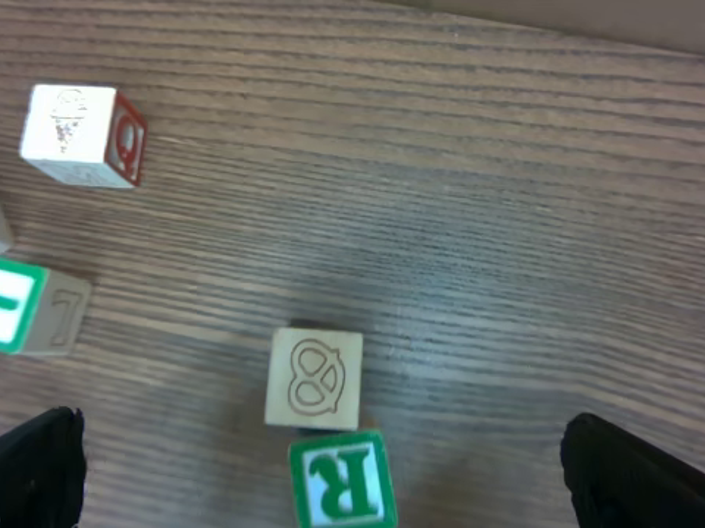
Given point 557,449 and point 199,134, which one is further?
point 199,134

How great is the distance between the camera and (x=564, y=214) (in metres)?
0.193

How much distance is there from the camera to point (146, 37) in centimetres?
20.7

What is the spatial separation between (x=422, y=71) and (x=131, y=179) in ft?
0.425

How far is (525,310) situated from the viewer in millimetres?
185

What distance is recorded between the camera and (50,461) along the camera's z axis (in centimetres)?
8.2

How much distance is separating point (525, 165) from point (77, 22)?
206mm

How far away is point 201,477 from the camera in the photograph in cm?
17.2

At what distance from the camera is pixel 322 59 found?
205 millimetres

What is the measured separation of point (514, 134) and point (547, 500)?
0.142 meters

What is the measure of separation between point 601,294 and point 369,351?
93 millimetres

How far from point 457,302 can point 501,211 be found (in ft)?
0.136

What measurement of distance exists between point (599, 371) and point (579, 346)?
0.012 m

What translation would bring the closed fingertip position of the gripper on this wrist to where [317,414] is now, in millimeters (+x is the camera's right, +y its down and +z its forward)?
(-7, 12, 51)

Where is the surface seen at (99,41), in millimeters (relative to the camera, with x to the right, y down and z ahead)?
(-113, -99, 206)

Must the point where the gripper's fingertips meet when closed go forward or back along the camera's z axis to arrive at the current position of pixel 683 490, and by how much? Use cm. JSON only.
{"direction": "back", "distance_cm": 2.8}

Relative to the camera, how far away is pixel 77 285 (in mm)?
173

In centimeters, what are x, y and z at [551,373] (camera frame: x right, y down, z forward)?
(7.5, 4.1, 18.1)

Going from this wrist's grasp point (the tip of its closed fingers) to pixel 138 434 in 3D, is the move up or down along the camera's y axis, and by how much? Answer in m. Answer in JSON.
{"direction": "down", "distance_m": 0.029}

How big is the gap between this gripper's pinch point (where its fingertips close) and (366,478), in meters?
0.057

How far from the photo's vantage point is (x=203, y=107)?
0.200m

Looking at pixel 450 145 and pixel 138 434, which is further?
pixel 450 145

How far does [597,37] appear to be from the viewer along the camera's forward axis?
21.2 centimetres

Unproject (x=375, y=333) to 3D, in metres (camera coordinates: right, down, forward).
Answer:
(0.009, 0.027, 0.183)
